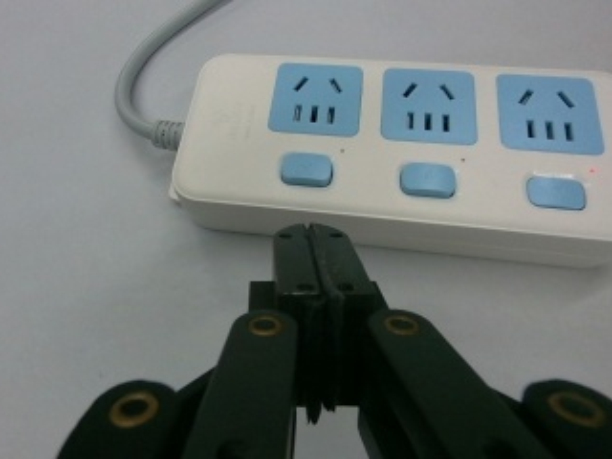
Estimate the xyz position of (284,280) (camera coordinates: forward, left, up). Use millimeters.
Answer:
(86, 5, -11)

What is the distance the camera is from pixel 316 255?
99 millimetres

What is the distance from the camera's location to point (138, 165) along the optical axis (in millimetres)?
189

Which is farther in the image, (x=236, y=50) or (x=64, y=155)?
(x=236, y=50)

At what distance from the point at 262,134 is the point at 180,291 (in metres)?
0.071

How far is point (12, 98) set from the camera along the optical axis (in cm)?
20.7

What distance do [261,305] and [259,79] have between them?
4.42 inches

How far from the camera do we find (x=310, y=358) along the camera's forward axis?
81 mm

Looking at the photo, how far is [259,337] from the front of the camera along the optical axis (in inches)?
2.72

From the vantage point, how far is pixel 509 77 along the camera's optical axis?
165mm

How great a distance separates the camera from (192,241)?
0.173m

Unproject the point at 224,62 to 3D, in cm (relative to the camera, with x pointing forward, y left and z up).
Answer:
(17.3, 3.5, 7.1)

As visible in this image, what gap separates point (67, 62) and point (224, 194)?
0.144m

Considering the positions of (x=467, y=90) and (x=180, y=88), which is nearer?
(x=467, y=90)

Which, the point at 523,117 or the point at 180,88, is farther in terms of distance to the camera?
the point at 180,88

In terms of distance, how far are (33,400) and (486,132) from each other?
19.6 cm

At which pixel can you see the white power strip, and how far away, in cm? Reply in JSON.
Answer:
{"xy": [431, 161], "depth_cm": 15.1}

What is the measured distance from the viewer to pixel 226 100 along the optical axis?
16.5 centimetres
